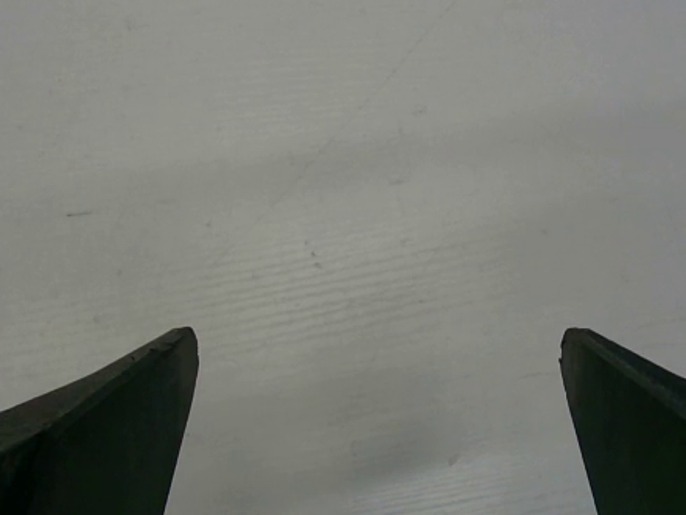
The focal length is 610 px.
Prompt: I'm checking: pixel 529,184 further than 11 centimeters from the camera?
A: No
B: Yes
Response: B: Yes

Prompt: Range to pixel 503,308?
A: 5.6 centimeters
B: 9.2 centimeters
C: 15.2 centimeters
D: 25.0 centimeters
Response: D: 25.0 centimeters

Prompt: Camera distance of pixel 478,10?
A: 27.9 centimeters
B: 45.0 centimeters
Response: A: 27.9 centimeters

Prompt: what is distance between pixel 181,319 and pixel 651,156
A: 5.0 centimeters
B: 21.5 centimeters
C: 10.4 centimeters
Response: B: 21.5 centimeters

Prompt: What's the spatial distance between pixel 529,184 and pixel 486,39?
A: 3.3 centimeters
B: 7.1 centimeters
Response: B: 7.1 centimeters

